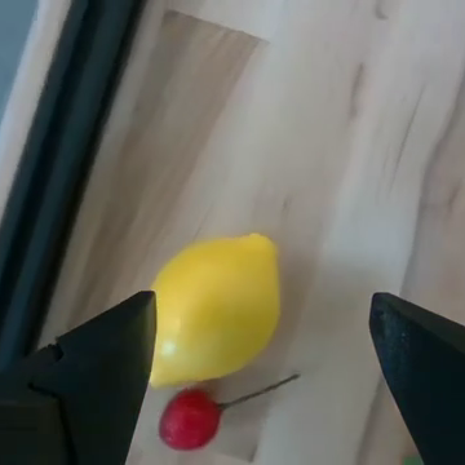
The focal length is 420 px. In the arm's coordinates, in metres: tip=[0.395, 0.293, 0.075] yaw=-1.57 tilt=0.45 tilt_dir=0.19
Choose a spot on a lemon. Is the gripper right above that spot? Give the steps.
Lemon: at (216, 286)
Going straight down, the gripper lands at: (265, 302)
Offset right in the image ≈ -0.015 m
Offset up in the image ≈ 0.005 m
Image right, in the arm's axes = (cos(yaw), sin(yaw)) = (cos(-1.57), sin(-1.57)) = (0.001, -1.000)
Image up, in the arm's axes = (-sin(yaw), cos(yaw)) = (1.000, 0.001)
Move = offset right · image right + offset up · image up = -0.015 · (0.001, -1.000) + 0.005 · (1.000, 0.001) = (0.005, 0.015) m
Goal = tip + move = (0.395, 0.293) + (0.005, 0.015) = (0.400, 0.308) m
Length of the move = √(0.005² + 0.015²) = 0.016 m
Lined up (within 0.02 m)? 0.016 < 0.02, so yes
